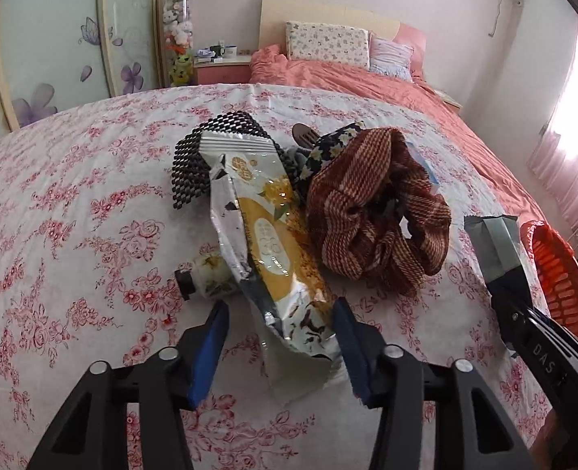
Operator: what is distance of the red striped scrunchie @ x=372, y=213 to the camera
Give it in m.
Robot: ~0.130 meters
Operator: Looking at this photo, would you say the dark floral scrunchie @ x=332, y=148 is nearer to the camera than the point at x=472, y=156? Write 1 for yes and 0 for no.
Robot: 1
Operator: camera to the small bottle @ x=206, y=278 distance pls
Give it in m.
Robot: ~0.120 meters
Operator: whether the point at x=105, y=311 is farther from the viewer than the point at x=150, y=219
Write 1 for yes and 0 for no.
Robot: 0
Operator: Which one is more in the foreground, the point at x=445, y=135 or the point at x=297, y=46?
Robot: The point at x=445, y=135
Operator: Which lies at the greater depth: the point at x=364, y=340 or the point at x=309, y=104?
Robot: The point at x=309, y=104
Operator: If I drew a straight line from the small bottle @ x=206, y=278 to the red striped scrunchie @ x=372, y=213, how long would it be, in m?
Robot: ~0.094 meters
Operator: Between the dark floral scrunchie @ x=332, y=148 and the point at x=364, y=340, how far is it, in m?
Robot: ~0.106 meters
